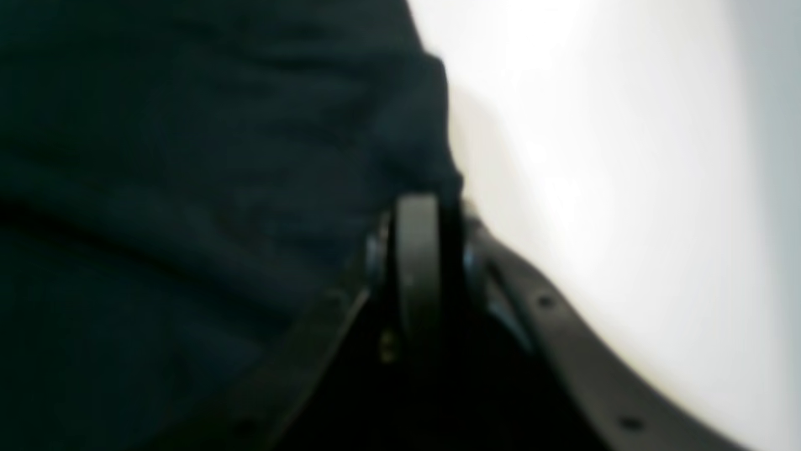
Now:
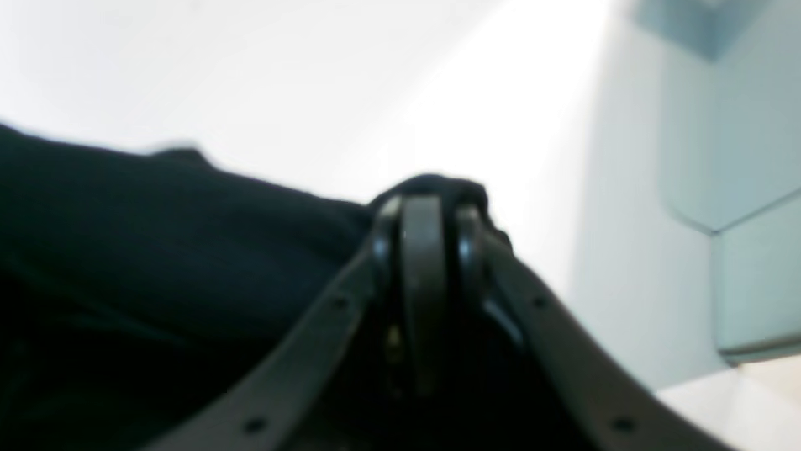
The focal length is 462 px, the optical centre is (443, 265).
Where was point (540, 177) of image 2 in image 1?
[632, 53]
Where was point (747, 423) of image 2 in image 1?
out of view
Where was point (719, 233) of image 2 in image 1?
out of view
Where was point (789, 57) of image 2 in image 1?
out of view
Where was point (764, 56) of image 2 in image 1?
out of view
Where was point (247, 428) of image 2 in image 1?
on the gripper
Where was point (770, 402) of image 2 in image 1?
out of view
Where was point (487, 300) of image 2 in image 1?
on the gripper
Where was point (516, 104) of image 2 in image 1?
out of view
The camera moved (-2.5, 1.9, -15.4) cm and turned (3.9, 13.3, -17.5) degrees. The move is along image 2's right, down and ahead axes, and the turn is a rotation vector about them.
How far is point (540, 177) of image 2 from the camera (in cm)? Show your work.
Same point in image 1: (632, 53)
Lens distortion: small
Corrected for the turn = (632, 53) rotated by (-3.9, -13.3, 17.5) degrees = (558, 148)
Parallax in y = 148 - 177 = -29 px
Pixels from centre = 148 - 265 = -117 px
Depth = (focal length × move down - pixels from centre × move ahead) / parallax = (462 × 1.9 - (-117) × (-15.4)) / (-29) = (877.8 - 1801.8) / (-29) = -924 / (-29) = 31.9 cm
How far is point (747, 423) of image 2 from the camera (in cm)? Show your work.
Same point in image 1: out of view, so can't triangulate
Depth ≈ 31.8 cm
